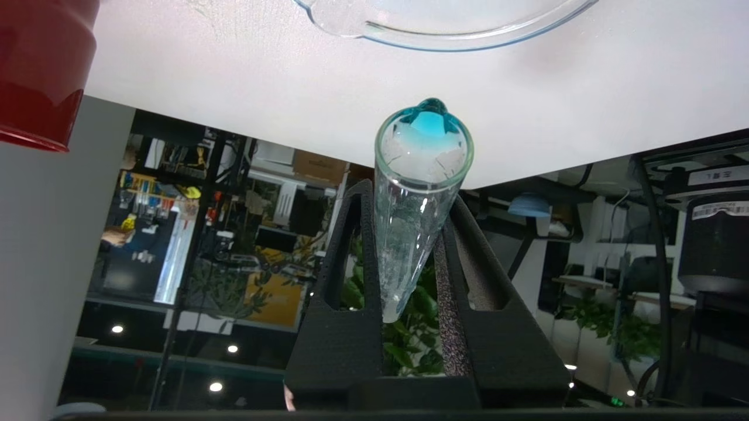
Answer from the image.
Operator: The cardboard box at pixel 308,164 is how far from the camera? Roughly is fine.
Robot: 95 inches.
